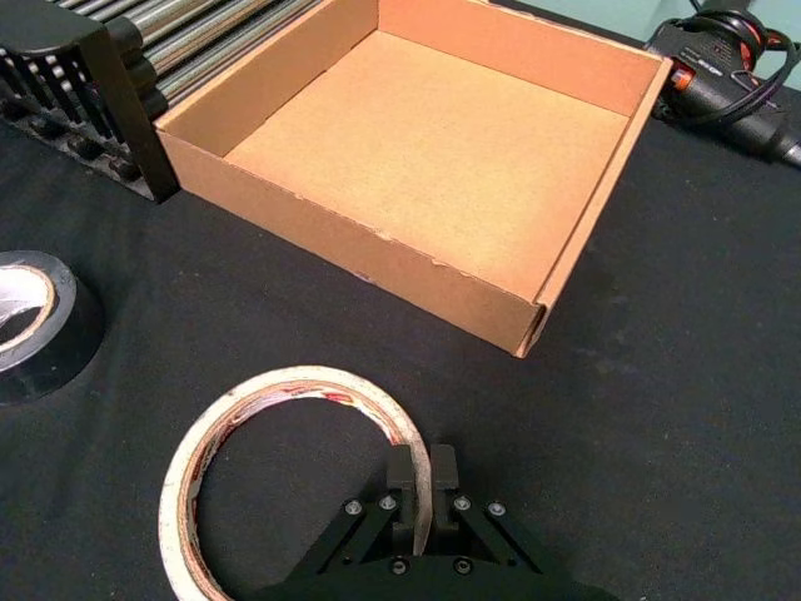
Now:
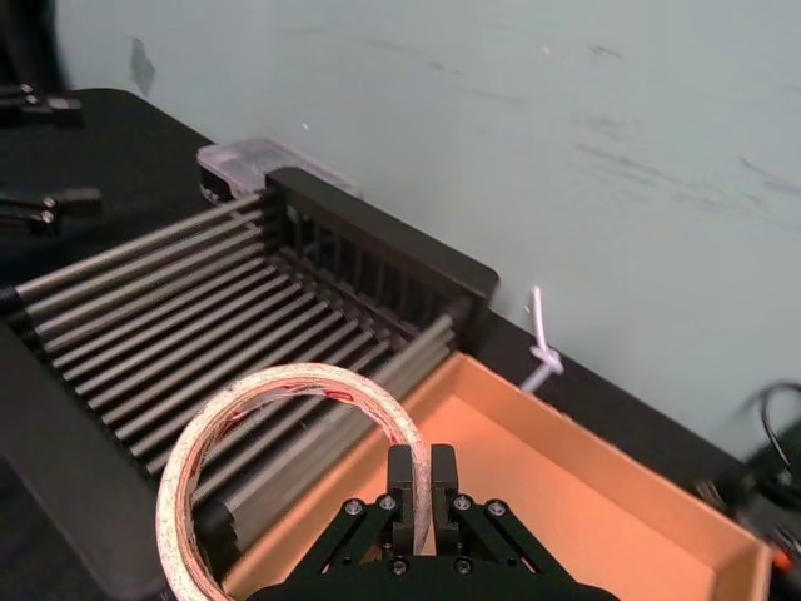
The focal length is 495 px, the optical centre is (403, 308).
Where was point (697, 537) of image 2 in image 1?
[612, 86]
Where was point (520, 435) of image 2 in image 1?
[444, 48]
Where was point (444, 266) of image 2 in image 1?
out of view
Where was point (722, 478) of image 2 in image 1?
hidden
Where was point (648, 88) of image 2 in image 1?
out of view
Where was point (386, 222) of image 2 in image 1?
out of view
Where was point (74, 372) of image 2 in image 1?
out of view
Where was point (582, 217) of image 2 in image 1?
out of view
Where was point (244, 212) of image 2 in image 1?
out of view
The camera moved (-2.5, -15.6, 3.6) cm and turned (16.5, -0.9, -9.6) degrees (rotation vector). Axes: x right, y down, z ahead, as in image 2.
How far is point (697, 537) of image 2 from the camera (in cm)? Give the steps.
In image 1: (612, 86)
Lens distortion: small
Corrected for the turn = (612, 86) rotated by (-16.5, 0.9, 9.6) degrees = (627, 275)
Disparity in y = 275 − 537 = -262 px
Pixels from centre = 275 − 308 = -33 px
Depth = (focal length × move down − pixels from centre × move ahead) / disparity = (495 × (-15.6) − (-33) × 3.6) / (-262) = (-7722 − (-118.8)) / (-262) = -7603.2 / (-262) = 29.0 cm
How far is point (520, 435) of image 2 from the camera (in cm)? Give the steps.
In image 1: (444, 48)
Lens distortion: small
Corrected for the turn = (444, 48) rotated by (-16.5, 0.9, 9.6) degrees = (475, 219)
Disparity in y = 219 − 435 = -216 px
Pixels from centre = 219 − 308 = -89 px
Depth = (focal length × move down − pixels from centre × move ahead) / disparity = (495 × (-15.6) − (-89) × 3.6) / (-216) = (-7722 − (-320.4)) / (-216) = -7401.6 / (-216) = 34.3 cm
